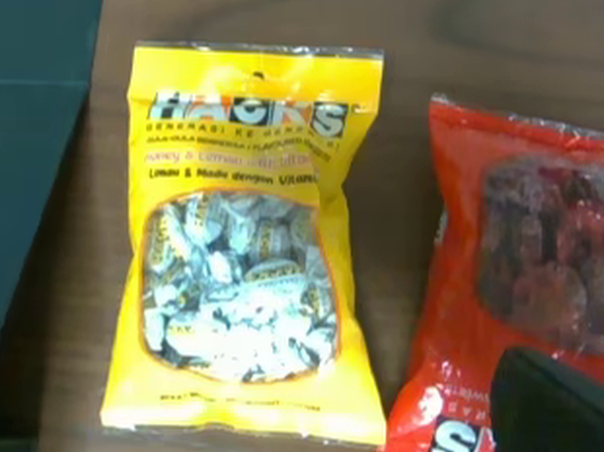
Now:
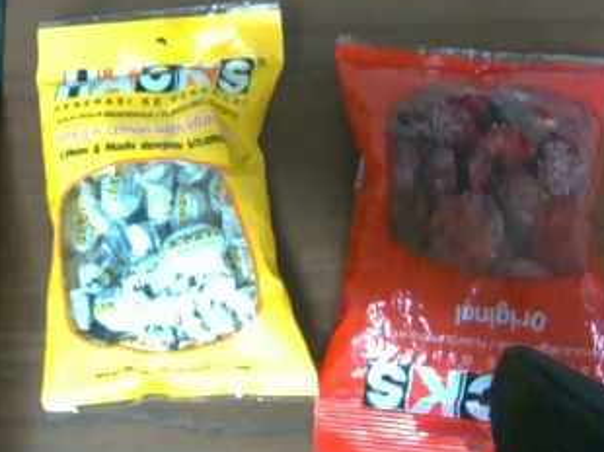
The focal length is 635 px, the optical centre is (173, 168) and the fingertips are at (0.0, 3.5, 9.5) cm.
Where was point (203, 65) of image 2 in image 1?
[297, 104]
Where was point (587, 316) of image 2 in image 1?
out of view
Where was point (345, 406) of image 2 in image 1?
out of view
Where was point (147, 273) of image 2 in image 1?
[226, 302]
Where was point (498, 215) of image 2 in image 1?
[581, 289]
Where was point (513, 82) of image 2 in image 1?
out of view
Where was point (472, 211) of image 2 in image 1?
[557, 282]
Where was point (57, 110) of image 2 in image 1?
[148, 128]
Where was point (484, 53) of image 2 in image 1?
[575, 129]
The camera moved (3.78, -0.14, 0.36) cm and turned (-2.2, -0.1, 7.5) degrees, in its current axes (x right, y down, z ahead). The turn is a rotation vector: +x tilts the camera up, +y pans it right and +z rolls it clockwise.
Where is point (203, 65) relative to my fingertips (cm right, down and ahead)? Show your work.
Match in image 1: (297, 104)
Lens distortion: small
Corrected for the turn = (297, 104) rotated by (2.2, 0.1, -7.5) degrees = (288, 63)
Shift in x = 288 - 203 = 85 px
Pixels from centre = 288 - 173 = 115 px
Depth = (focal length * move right - pixels from centre * move ahead) / shift = (635 * 3.78 - 115 * 0.36) / 85 = (2400.3 - 41.4) / 85 = 2358.9 / 85 = 27.8 cm
Right of the camera = (x - centre x) * depth / focal length = (203 - 173) * 27.8 / 635 = 1.3 cm
Down from the camera = (y - centre y) * depth / focal length = (65 - 168) * 27.8 / 635 = -4.5 cm
From the fingertips = (right, down, depth) - fingertips = (1.3, -4.5, 27.8) - (0.0, 3.5, 9.5) = (1.3, -8.0, 18.3) cm
Would the fingertips close on that exact spot? no
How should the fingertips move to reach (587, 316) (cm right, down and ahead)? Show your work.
Match in image 1: out of view, so can't triangulate
Depth ~ 22.0 cm
Right of the camera ~ 14.5 cm
Down from the camera ~ 5.2 cm
From the fingertips = (right, down, depth) - fingertips = (14.5, 5.2, 22.0) - (0.0, 3.5, 9.5) = (14.5, 1.7, 12.5) cm
Would the fingertips close on that exact spot? no
